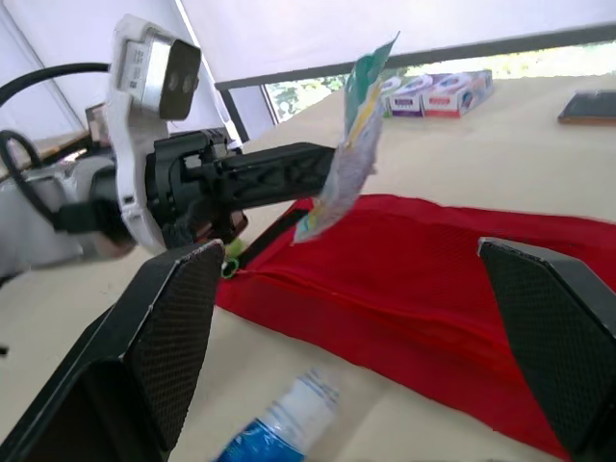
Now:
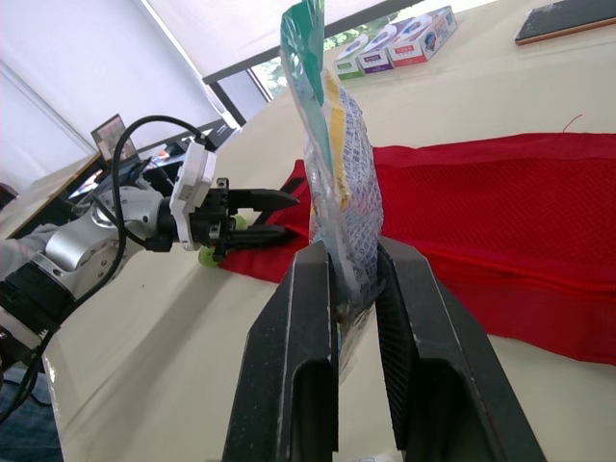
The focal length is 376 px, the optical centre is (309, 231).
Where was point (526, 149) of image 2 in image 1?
[579, 232]
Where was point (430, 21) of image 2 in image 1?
[469, 80]
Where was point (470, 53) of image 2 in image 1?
[507, 120]
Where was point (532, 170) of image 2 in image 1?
[589, 258]
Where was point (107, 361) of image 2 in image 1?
[42, 369]
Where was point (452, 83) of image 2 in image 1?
[488, 145]
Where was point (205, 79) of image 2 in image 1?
[217, 85]
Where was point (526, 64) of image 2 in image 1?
[570, 143]
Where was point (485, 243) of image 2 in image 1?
hidden
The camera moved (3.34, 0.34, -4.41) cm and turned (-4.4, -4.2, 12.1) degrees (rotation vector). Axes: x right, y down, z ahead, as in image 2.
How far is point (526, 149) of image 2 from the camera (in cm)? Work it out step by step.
Match in image 1: (579, 232)
Lens distortion: small
Corrected for the turn = (579, 232) rotated by (4.4, 4.2, -12.1) degrees = (616, 139)
Disparity in x = 616 - 526 = 90 px
Pixels from centre = 616 - 309 = 307 px
Depth = (focal length * move right - pixels from centre * move ahead) / disparity = (376 * 3.34 - 307 * (-4.41)) / 90 = (1255.84 - (-1353.87)) / 90 = 2609.71 / 90 = 29.0 cm
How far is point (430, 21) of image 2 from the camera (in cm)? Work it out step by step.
Match in image 1: (469, 80)
Lens distortion: small
Corrected for the turn = (469, 80) rotated by (4.4, 4.2, -12.1) degrees = (468, 4)
Disparity in x = 468 - 430 = 38 px
Pixels from centre = 468 - 309 = 159 px
Depth = (focal length * move right - pixels from centre * move ahead) / disparity = (376 * 3.34 - 159 * (-4.41)) / 38 = (1255.84 - (-701.19)) / 38 = 1957.03 / 38 = 51.5 cm
